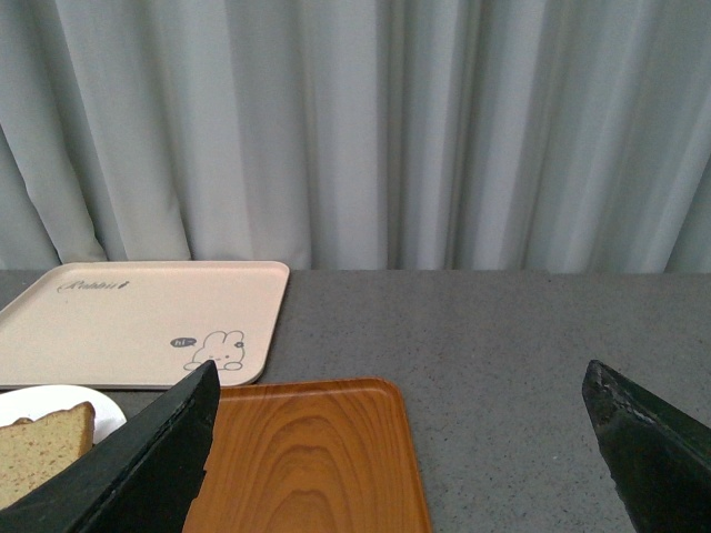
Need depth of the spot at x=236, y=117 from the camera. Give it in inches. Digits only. 22.5
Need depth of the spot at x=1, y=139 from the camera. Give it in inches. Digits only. 23.2
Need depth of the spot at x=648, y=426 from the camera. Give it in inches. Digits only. 3.1
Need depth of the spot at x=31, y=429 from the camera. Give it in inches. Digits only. 14.1
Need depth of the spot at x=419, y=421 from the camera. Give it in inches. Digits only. 17.2
